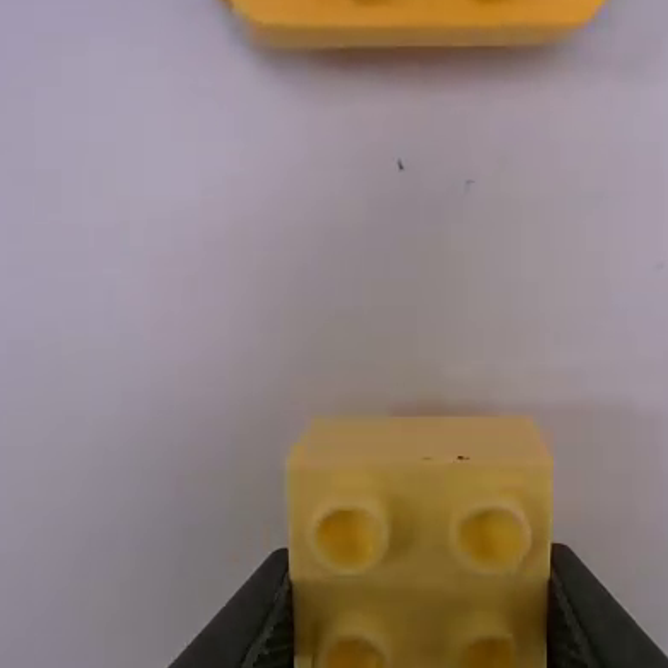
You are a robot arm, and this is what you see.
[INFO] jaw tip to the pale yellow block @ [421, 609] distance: 0.015 m
